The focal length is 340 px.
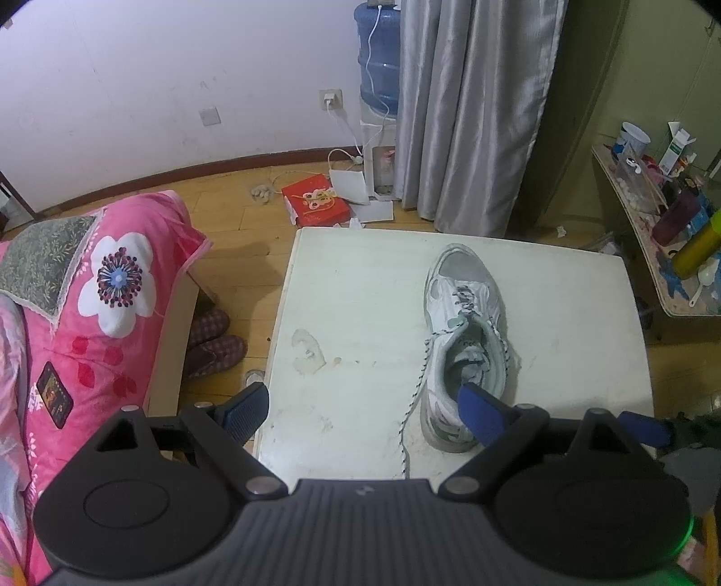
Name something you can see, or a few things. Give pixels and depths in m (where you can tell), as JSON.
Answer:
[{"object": "white table", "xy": [361, 289], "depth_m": 0.475}, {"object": "red box", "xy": [316, 205], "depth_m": 1.207}, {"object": "water dispenser", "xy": [381, 59]}, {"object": "pink flowered blanket", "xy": [104, 289], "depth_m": 0.585}]

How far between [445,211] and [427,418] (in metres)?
0.84

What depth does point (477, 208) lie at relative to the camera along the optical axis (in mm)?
881

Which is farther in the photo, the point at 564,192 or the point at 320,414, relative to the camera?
the point at 564,192

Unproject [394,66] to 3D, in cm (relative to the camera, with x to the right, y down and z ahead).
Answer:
(8.9, -68.8, 77.6)

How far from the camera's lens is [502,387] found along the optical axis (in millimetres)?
325

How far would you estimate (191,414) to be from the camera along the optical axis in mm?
84

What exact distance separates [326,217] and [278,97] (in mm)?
542

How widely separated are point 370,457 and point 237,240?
1095 millimetres

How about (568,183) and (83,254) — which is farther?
(568,183)

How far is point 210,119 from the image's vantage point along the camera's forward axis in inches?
45.98

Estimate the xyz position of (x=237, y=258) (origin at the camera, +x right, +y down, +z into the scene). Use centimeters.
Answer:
(-47.6, -19.3, 120.5)

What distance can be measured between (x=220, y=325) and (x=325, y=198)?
0.60 metres

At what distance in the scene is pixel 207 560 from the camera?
36 millimetres

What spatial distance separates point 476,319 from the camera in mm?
347

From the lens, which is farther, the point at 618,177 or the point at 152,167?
the point at 152,167

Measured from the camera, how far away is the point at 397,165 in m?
1.07

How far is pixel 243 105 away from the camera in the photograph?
1.12m
